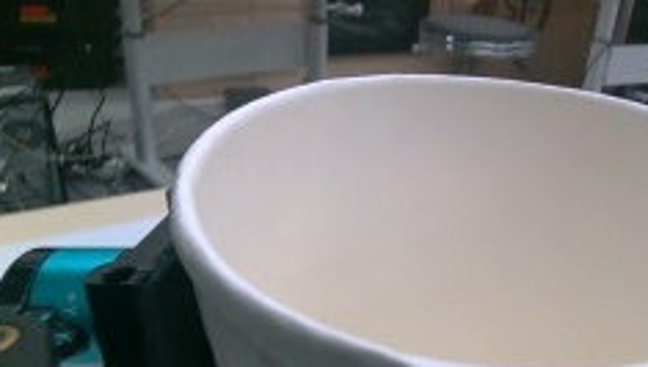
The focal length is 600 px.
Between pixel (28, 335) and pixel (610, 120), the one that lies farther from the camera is pixel (610, 120).
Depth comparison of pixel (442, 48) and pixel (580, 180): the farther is pixel (442, 48).
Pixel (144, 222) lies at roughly 34.7 centimeters from the camera.
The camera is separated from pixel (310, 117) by 9.8 centimeters.
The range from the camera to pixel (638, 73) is 217.7 centimeters.
